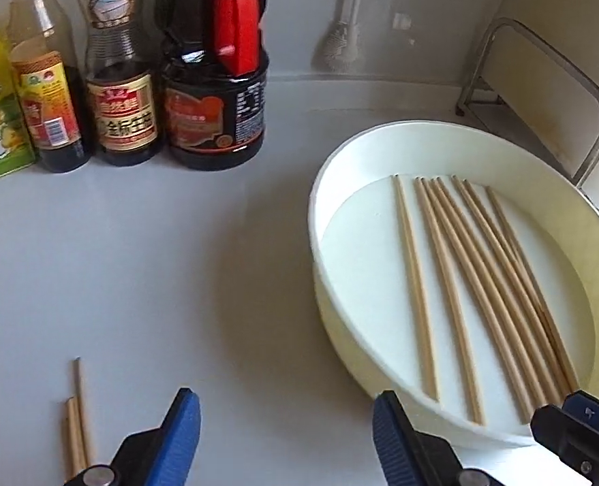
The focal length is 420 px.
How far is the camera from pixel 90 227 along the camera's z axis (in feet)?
1.139

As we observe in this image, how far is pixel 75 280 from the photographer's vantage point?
0.310 meters

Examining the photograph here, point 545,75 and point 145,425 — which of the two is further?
point 545,75

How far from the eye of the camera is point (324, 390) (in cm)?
27.9

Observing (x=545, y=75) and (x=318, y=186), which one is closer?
(x=318, y=186)

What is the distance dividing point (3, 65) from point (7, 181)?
13.0 centimetres

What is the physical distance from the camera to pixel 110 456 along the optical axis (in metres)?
0.229

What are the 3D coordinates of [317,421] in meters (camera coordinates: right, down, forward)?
(0.013, 0.120, 0.264)

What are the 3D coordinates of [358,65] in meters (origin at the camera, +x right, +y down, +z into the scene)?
(0.071, -0.215, 0.466)

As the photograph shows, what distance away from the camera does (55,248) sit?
32.9cm

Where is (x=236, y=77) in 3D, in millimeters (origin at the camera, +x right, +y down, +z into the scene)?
(-52, -143, 334)

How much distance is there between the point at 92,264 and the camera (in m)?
0.322

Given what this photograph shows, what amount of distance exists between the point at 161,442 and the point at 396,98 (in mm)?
514

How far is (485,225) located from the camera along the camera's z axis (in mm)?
360

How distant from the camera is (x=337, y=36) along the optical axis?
42.6 cm

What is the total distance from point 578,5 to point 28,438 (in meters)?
0.636

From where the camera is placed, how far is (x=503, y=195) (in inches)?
15.67

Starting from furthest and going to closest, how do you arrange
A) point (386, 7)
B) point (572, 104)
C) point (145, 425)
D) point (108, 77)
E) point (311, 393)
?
point (386, 7)
point (572, 104)
point (108, 77)
point (311, 393)
point (145, 425)

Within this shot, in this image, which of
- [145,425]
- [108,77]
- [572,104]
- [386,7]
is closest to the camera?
[145,425]

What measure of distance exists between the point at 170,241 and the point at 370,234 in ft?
0.552

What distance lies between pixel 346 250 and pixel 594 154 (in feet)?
0.902

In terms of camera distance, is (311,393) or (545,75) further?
(545,75)

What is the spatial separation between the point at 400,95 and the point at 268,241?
0.293 metres
